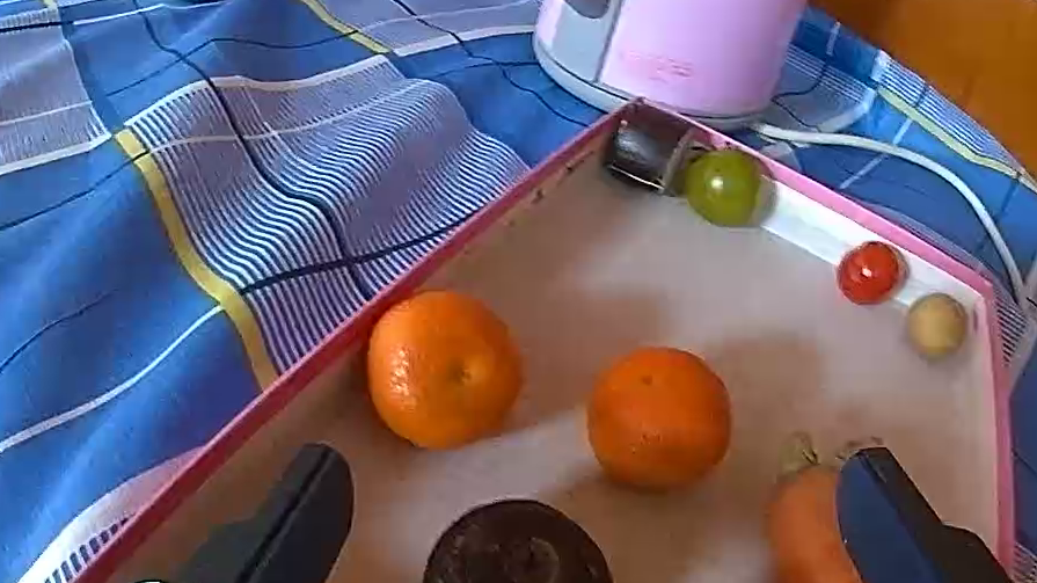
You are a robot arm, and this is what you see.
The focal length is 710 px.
### How far back from the lens is the red tomato?
11.1 inches

### What is the true 3D distance from the red tomato at (873, 267) to the green fruit at (724, 177)?
2.9 inches

### From this photo, how wide is the green fruit at (724, 177)?
1.3 inches

